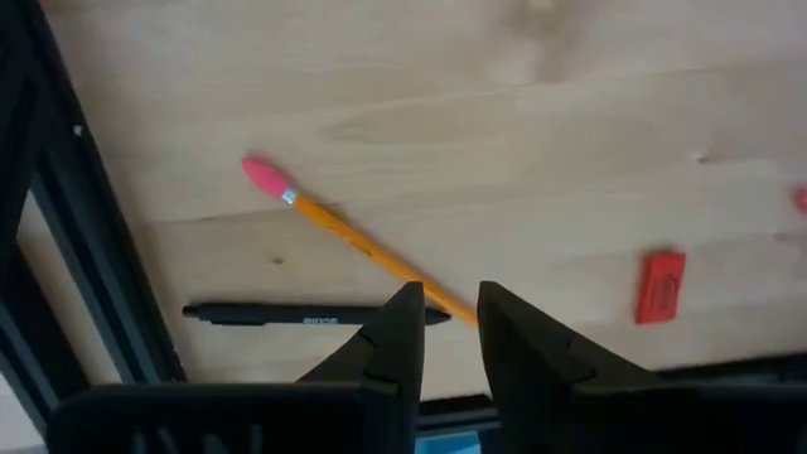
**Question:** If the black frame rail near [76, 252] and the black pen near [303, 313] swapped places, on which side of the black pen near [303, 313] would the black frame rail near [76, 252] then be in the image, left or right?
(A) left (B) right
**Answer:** B

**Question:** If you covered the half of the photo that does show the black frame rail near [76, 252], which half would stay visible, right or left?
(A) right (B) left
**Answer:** A

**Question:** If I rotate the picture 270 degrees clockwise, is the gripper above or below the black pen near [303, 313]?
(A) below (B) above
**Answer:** B

